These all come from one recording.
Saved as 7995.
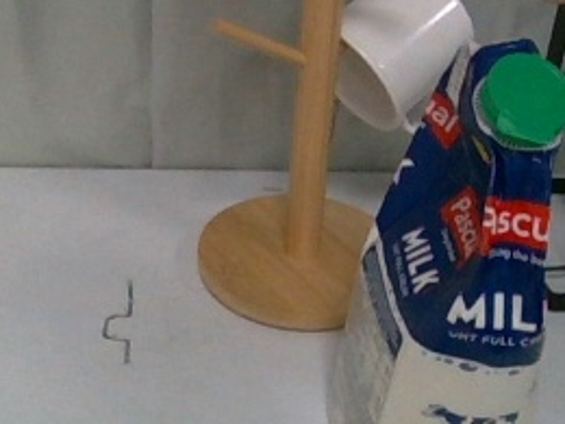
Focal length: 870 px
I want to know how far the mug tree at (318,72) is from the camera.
45.0 centimeters
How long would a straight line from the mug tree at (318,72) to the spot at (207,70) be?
12.2 centimeters
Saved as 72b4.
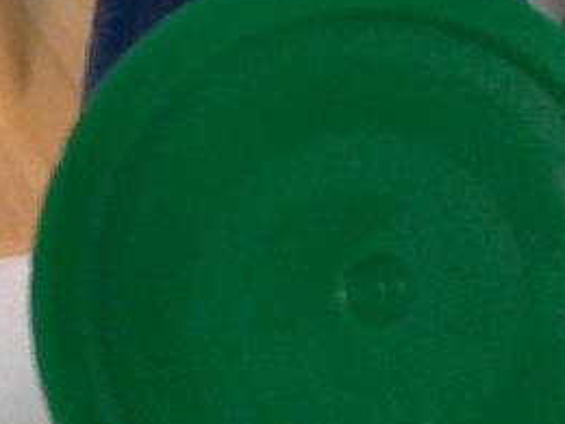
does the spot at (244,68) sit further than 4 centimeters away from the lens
yes
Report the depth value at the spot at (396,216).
6.1 centimeters
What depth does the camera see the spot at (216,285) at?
6.0 centimeters
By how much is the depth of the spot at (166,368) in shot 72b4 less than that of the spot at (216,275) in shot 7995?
44.6 centimeters
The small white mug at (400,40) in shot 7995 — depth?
45.3 centimeters
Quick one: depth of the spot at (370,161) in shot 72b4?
6.0 centimeters
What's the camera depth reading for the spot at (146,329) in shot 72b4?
5.9 centimeters
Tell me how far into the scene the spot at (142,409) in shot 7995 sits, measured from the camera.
43.3 centimeters
